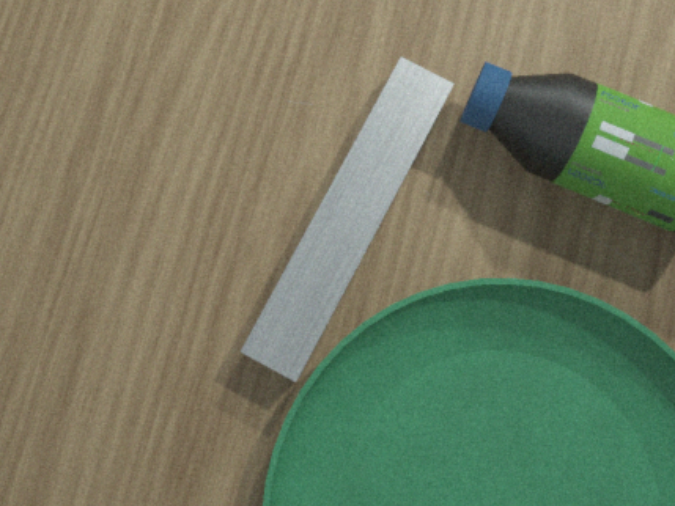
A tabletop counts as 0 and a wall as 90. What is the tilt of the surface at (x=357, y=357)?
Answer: approximately 33 deg
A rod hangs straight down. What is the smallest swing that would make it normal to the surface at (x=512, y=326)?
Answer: approximately 21 deg
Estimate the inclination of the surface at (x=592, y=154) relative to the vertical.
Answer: approximately 57 deg
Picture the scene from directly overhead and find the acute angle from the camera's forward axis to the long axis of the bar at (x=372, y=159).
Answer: approximately 28 deg
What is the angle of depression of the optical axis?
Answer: approximately 84 deg
